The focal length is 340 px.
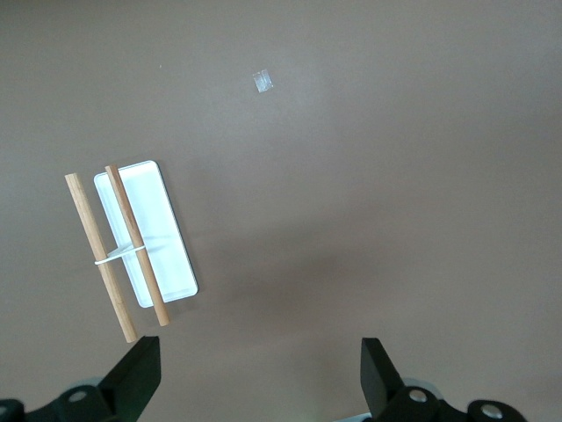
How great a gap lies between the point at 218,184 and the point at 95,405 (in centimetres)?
48.3

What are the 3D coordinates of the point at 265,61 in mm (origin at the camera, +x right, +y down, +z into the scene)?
(-29, -242, 536)

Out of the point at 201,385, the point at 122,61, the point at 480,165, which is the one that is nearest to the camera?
the point at 122,61

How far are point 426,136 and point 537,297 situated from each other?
1.210ft

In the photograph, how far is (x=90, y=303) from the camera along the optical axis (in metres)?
0.596

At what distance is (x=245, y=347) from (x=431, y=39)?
61.0 cm

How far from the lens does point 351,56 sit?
0.539m

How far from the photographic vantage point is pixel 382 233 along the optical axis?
59.1 centimetres

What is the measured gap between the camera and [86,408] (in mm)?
98

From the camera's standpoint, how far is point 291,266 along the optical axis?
59.6 centimetres

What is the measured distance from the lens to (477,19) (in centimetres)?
53.5

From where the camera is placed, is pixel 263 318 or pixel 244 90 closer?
pixel 244 90

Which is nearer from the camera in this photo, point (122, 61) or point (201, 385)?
point (122, 61)

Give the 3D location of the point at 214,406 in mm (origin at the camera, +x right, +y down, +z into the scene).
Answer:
(-131, 363, 639)

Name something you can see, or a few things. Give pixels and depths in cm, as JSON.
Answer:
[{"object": "tray", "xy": [167, 250], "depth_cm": 57.9}]

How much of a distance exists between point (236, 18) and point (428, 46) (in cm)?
30.6

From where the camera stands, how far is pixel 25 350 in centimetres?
60.7

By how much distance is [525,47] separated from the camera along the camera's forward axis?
54.4cm
